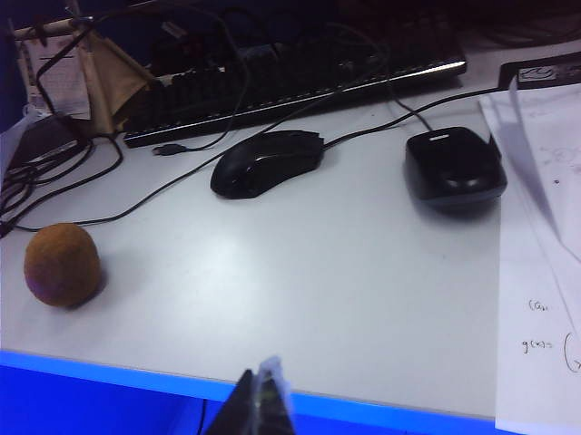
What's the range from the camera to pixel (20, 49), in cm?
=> Approximately 59.8 centimeters.
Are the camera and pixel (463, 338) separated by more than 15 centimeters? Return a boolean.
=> true
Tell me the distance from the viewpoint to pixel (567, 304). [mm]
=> It's roughly 224 millimeters from the lens.
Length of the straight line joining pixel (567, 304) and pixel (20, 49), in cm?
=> I get 72.3 centimeters.
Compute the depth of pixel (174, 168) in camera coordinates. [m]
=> 0.475 meters.
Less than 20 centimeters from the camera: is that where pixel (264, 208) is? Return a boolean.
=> false
